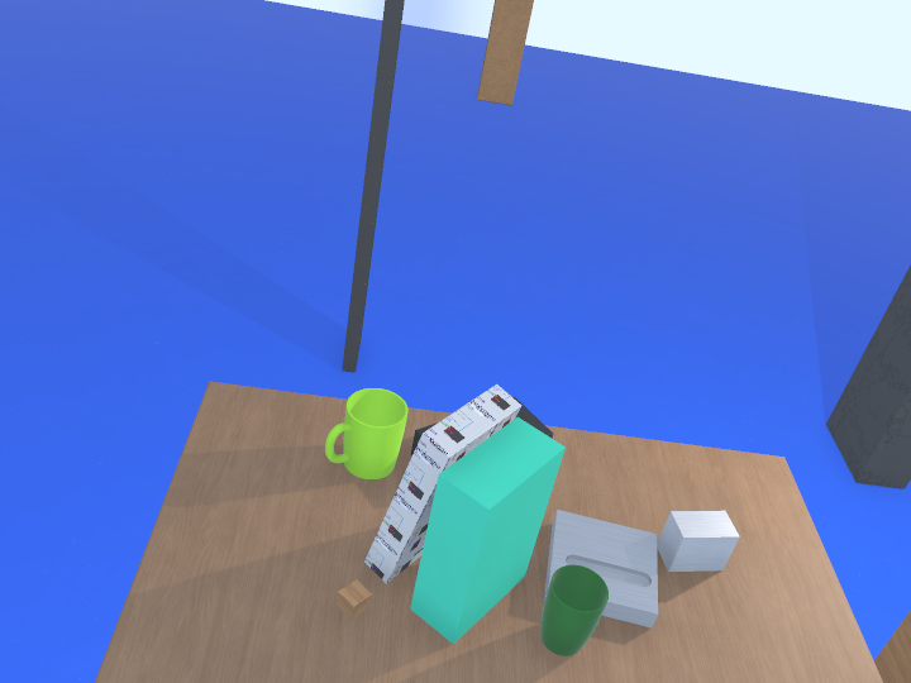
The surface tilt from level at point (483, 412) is 11 degrees.
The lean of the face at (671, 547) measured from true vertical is 0 degrees.
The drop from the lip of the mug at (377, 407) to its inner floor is 8.2 cm.
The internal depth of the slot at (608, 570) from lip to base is 0.6 cm.
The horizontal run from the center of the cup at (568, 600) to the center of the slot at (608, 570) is 9.3 cm.
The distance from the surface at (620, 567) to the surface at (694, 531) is 9.3 cm.
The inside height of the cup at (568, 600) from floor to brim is 7.5 cm.
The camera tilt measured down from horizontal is 35 degrees.
